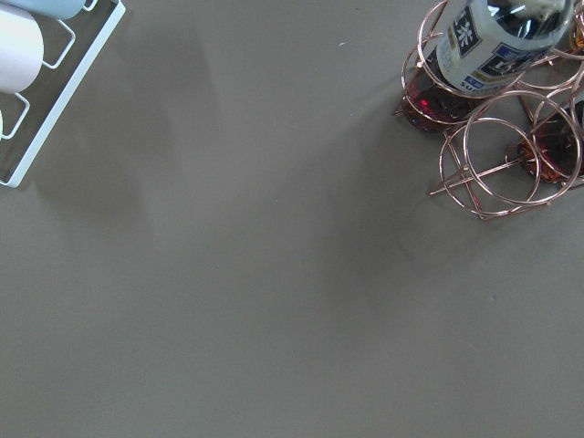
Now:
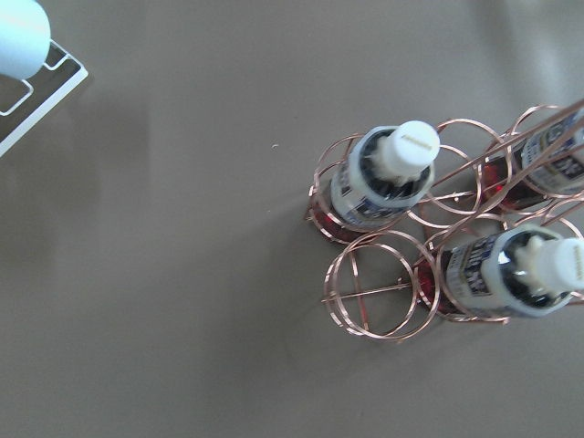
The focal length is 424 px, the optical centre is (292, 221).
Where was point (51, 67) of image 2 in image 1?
[88, 7]
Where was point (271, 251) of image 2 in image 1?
[362, 155]
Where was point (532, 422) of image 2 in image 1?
out of view
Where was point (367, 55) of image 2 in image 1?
out of view
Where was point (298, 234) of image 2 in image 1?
[388, 131]
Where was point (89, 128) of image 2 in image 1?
[143, 65]
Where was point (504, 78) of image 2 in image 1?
out of view
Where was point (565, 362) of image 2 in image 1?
out of view
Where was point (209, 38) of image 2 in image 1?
out of view
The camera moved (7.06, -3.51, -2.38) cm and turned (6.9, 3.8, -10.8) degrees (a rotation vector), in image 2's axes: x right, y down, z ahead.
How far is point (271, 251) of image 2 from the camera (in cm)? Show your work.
Match in image 1: (362, 155)
Lens distortion: small
Without the rotation = (362, 155) rotated by (-6.9, -3.8, 10.8) degrees = (339, 218)
Disparity in x = 339 - 271 = 68 px
Pixels from centre = 339 - 292 = 47 px
Depth = (focal length * move right - pixels from centre * move ahead) / disparity = (424 * 7.06 - 47 * (-2.38)) / 68 = (2993.44 - (-111.86)) / 68 = 3105.3 / 68 = 45.7 cm
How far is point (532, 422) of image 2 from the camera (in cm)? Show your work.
Match in image 1: out of view, so can't triangulate
Depth ≈ 42.6 cm
